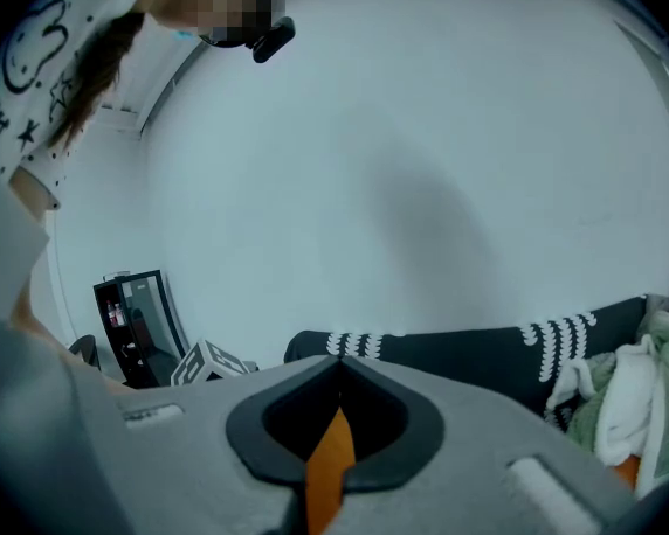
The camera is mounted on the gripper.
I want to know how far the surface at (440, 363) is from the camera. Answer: Estimated at 0.394 meters.
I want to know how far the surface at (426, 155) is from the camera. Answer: Estimated at 0.390 meters.
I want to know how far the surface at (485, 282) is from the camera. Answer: Estimated at 0.381 meters.
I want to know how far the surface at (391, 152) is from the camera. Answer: Estimated at 0.423 meters.
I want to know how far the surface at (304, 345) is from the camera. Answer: Estimated at 0.600 meters.
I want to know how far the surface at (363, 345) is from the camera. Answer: Estimated at 0.493 meters.
